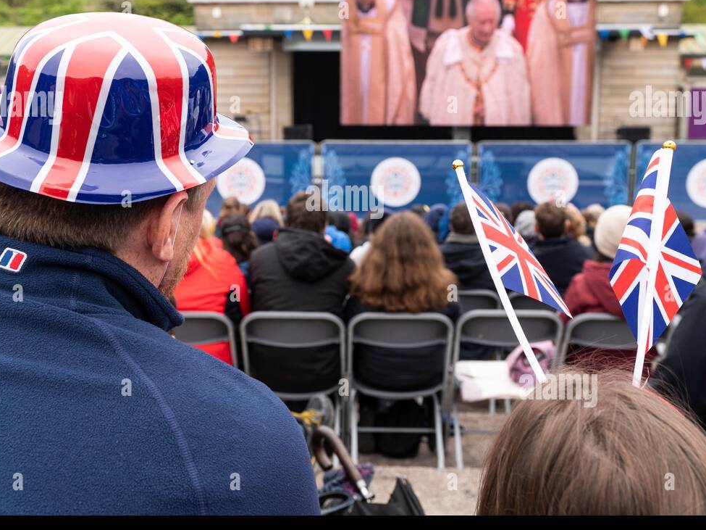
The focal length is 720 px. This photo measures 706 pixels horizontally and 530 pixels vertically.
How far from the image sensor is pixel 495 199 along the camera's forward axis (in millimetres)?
12257

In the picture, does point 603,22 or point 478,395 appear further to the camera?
point 603,22

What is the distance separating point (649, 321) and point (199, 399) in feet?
2.92

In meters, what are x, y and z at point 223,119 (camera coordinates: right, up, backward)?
(-0.29, 0.32, -1.58)

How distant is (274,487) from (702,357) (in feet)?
6.70

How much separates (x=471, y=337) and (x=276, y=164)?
786 cm

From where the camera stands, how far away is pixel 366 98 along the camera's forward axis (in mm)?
20269

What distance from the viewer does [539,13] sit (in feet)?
63.1

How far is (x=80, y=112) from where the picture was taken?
1.19 metres

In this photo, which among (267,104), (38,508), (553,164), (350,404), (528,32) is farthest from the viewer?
(267,104)

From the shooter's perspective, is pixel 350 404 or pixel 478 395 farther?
pixel 350 404

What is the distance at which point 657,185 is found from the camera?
4.72 feet

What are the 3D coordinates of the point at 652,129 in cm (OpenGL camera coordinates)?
(982, 444, -2343)

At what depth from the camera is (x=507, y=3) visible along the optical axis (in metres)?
19.1

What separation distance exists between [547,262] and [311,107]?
19.7 meters

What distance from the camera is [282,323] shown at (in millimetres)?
4477

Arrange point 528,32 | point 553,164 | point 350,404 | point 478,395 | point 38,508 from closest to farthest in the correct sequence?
point 38,508 < point 478,395 < point 350,404 < point 553,164 < point 528,32

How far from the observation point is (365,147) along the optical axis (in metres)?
12.0

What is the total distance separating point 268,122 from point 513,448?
22598 mm

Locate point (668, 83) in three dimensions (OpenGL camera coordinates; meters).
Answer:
(9.97, 5.75, -22.53)

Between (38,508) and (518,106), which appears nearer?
(38,508)

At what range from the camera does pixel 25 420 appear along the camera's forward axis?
1.00m

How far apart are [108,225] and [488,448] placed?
77 centimetres
